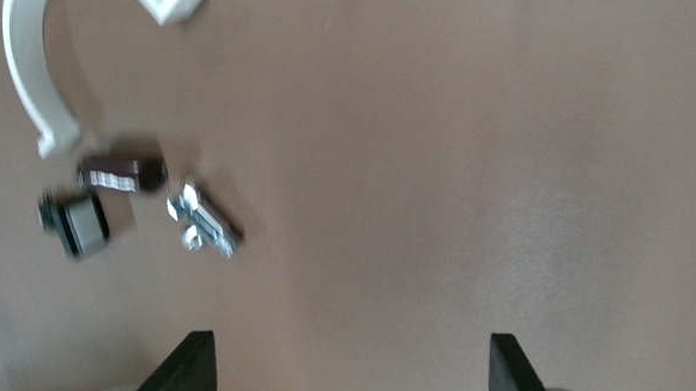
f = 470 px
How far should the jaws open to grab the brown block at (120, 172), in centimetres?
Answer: About 3.1 cm.
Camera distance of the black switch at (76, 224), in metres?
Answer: Estimated at 0.387 m.
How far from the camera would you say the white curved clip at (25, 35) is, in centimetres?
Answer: Somewhere near 33.7 cm.
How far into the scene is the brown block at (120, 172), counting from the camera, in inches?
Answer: The depth is 13.5 in.
